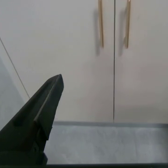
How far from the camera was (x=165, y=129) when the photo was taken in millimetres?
785

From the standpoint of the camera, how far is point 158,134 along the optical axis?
30.49 inches

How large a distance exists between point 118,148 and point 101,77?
1.390 feet

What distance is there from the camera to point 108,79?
0.581 meters

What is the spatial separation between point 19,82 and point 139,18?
51.3 cm

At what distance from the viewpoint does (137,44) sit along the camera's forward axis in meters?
0.466

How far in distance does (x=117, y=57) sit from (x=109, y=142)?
500mm

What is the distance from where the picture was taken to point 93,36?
0.476 metres

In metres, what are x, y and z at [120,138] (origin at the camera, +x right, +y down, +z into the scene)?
(0.200, 0.298, 0.804)

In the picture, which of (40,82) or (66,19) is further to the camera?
(40,82)

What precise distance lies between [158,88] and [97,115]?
31.9 cm

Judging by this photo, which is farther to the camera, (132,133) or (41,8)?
(132,133)

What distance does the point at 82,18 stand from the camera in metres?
0.446

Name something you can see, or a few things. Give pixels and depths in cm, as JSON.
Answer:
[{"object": "cabinet doors", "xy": [157, 70], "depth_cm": 51.4}]

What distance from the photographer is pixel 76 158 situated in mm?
775

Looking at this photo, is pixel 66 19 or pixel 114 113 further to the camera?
pixel 114 113

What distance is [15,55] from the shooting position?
22.71 inches

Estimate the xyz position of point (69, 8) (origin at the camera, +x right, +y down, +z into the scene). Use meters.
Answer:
(-0.039, -0.210, 0.435)
